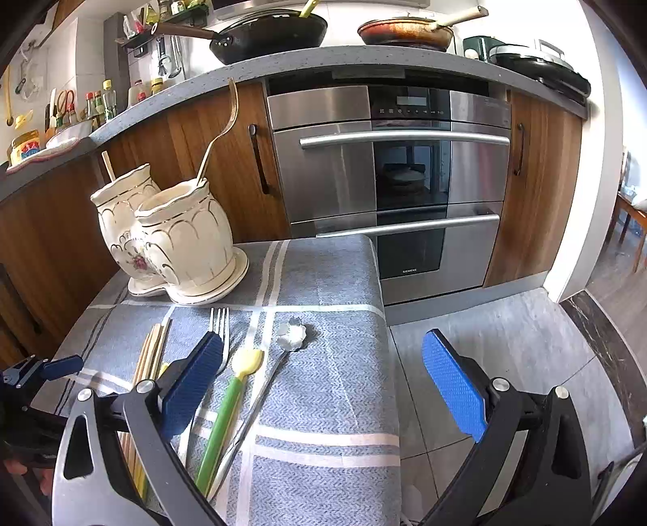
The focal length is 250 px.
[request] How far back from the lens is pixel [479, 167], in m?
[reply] 0.490 meters
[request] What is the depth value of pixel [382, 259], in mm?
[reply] 636 millimeters
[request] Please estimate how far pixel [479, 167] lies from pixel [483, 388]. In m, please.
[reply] 0.614 meters
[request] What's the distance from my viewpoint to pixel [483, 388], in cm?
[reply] 6.2 centimeters
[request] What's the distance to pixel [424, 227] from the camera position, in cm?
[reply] 54.3 centimeters
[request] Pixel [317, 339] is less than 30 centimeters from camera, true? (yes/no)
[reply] Yes
